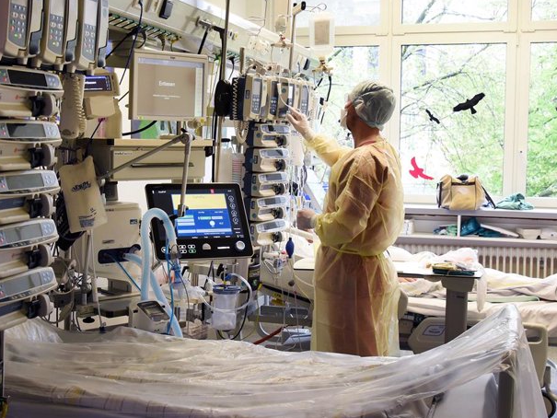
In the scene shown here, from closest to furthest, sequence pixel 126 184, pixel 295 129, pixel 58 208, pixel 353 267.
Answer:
pixel 58 208, pixel 353 267, pixel 295 129, pixel 126 184

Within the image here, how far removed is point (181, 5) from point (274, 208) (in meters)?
1.12

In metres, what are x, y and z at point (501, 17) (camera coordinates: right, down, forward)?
(1.96, -1.69, 6.61)

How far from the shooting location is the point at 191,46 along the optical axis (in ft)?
11.3

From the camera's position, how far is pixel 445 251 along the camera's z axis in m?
6.34

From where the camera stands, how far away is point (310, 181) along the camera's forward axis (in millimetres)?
5801

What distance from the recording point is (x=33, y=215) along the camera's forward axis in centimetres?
179

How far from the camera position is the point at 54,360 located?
6.60 feet

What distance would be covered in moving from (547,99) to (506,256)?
1.47 metres

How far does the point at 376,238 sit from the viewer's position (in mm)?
3023

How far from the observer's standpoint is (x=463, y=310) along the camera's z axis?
142 inches

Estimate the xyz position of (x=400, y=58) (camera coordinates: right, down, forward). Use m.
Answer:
(1.12, -1.38, 6.89)

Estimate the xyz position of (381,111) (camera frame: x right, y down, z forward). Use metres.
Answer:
(0.43, -0.41, 3.15)

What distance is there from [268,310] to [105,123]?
1790 millimetres

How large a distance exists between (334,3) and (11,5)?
227 inches

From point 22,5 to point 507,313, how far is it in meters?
1.39

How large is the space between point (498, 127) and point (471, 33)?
34.1 inches

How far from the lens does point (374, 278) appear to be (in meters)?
3.08

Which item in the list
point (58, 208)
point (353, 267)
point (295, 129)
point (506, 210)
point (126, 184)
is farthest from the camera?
point (506, 210)

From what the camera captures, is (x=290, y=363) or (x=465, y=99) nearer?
(x=290, y=363)

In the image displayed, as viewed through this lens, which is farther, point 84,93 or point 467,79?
point 467,79

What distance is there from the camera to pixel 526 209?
622 centimetres

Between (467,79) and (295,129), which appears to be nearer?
(295,129)
